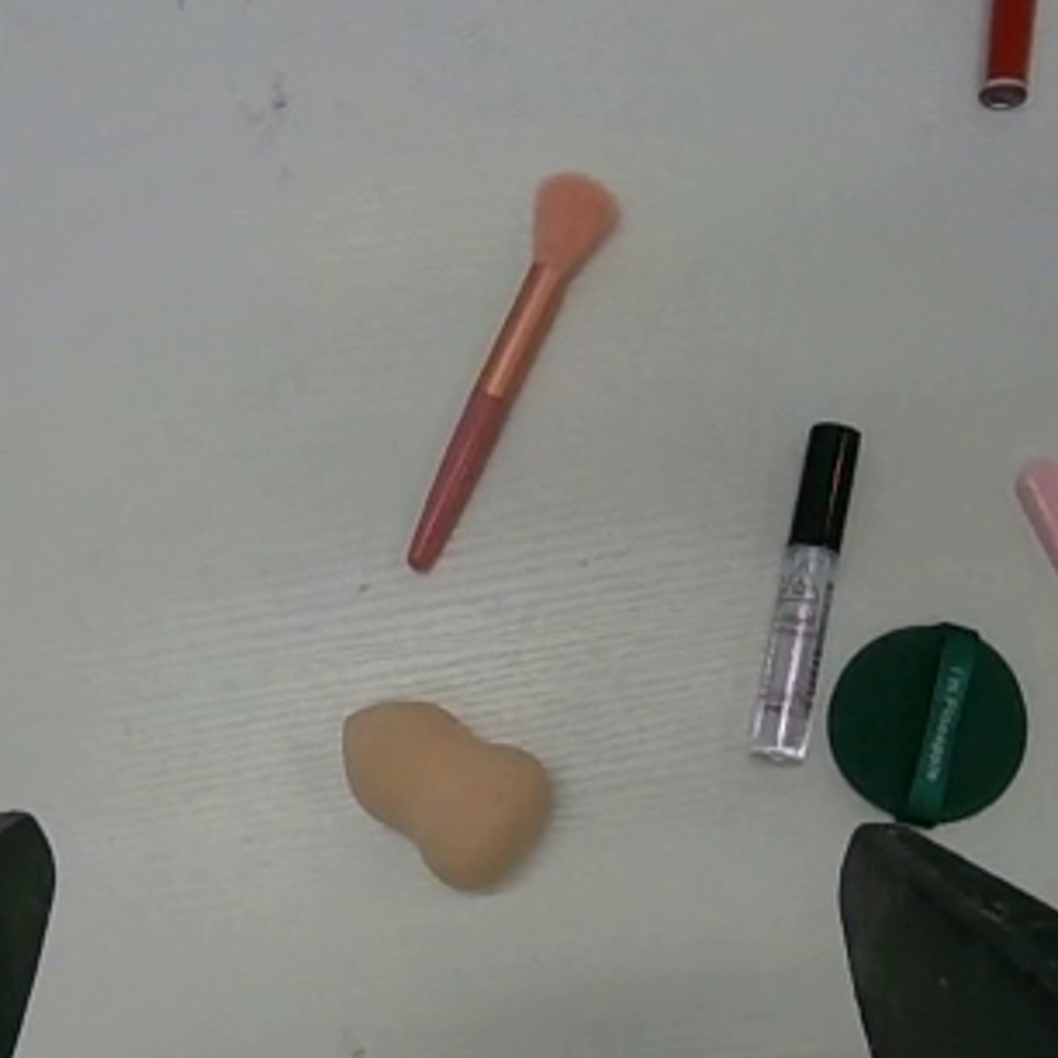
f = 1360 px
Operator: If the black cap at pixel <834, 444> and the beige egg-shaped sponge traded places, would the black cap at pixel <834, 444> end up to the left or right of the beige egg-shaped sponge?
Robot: Left
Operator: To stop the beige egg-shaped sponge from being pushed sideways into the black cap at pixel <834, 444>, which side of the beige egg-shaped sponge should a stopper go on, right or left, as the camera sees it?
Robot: Right
